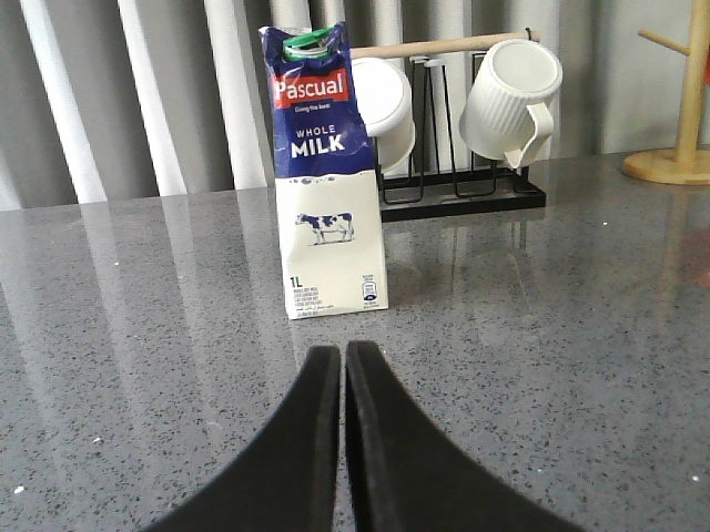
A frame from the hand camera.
Quick one: depth of the spot at x=149, y=497? Roughly is fine.
26 cm
What is the distance between the camera and the spot at x=566, y=354? Roughly is fine.
33 cm
What's the depth of the spot at x=620, y=182 in this frame? Roughly is fine.
63 cm
Taking 200 cm as the threshold, is the spot at x=665, y=118 beyond it from the camera?
Nope
In this image, which is closer: the spot at x=587, y=101 or the spot at x=90, y=491?
The spot at x=90, y=491
